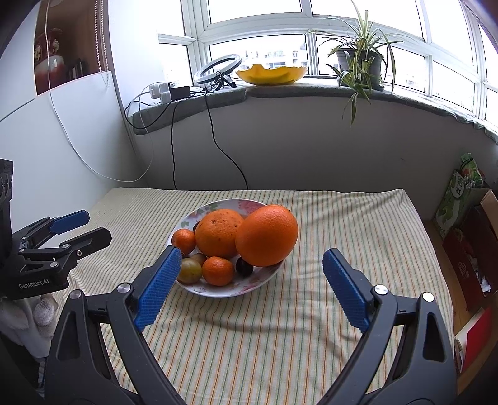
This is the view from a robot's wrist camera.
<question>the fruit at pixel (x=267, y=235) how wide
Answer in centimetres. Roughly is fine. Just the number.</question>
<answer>7</answer>
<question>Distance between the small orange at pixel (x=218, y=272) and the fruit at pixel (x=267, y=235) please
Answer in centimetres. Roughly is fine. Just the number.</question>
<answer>7</answer>
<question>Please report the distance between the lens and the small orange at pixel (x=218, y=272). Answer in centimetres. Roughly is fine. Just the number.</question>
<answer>20</answer>
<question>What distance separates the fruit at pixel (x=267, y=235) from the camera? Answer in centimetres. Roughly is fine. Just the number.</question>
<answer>19</answer>
